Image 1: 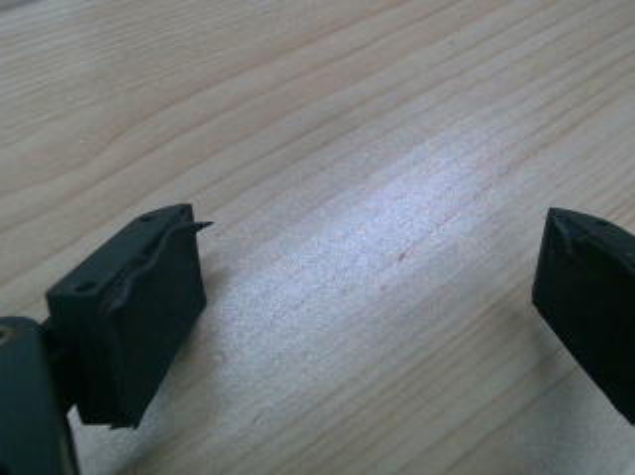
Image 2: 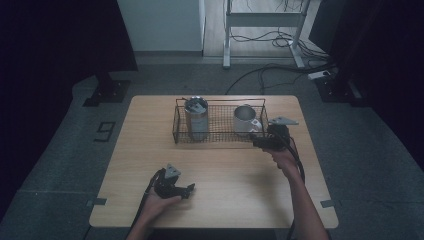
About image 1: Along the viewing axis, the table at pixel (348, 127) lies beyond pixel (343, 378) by 31 millimeters.
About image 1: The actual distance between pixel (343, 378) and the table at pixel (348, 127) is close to 72 millimeters.
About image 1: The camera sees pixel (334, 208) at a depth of 115 millimeters.
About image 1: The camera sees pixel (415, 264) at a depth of 109 millimeters.
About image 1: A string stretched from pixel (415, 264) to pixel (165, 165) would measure 72 millimeters.
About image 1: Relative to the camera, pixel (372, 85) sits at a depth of 135 millimeters.
